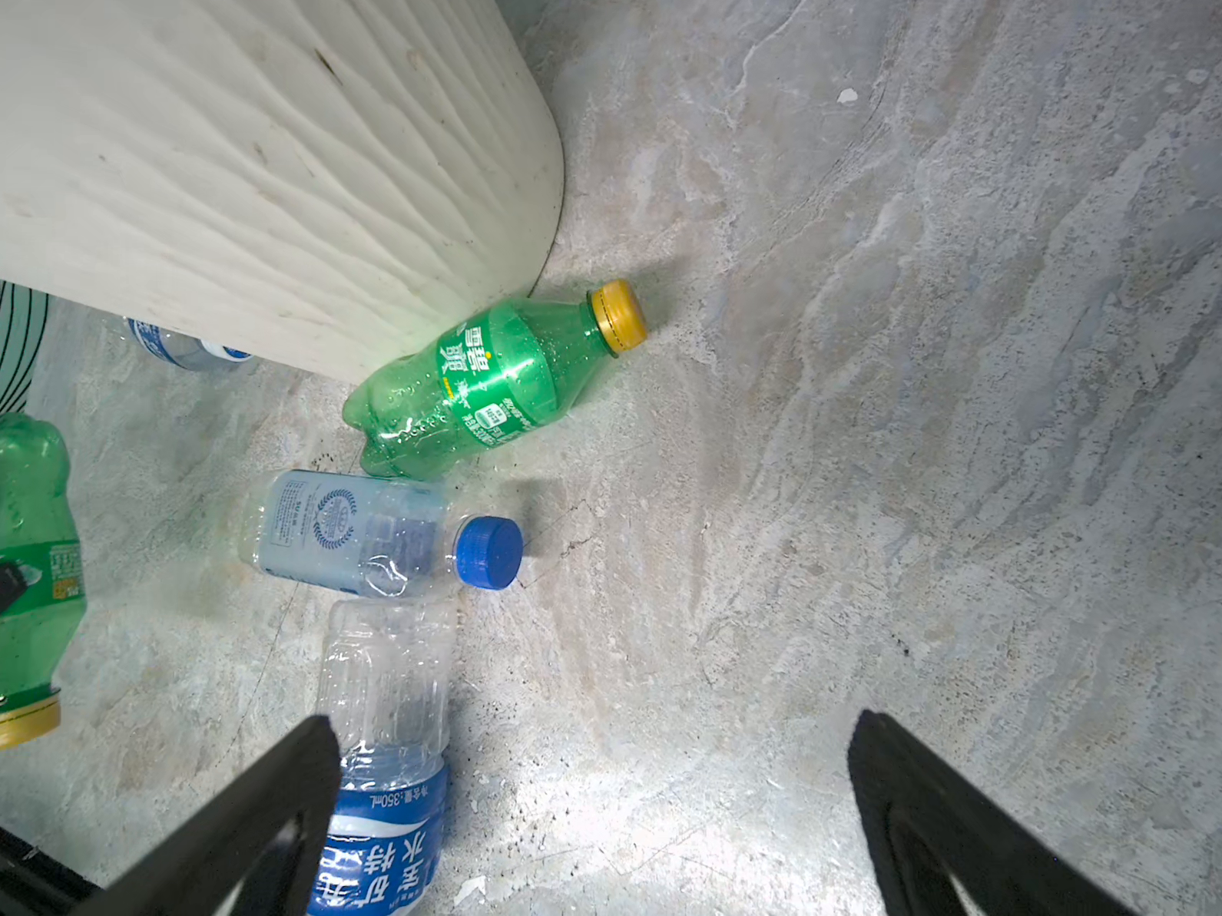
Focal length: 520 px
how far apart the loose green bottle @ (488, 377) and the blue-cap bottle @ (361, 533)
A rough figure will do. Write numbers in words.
Ten centimetres.
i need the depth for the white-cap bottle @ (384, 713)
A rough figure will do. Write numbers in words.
Twenty-three centimetres.
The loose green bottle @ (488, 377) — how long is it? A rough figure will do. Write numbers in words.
Fifteen centimetres.
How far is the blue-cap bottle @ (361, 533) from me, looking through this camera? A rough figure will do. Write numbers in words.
Twenty-five centimetres.
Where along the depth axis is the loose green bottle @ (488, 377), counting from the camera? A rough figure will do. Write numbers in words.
Twenty-three centimetres.
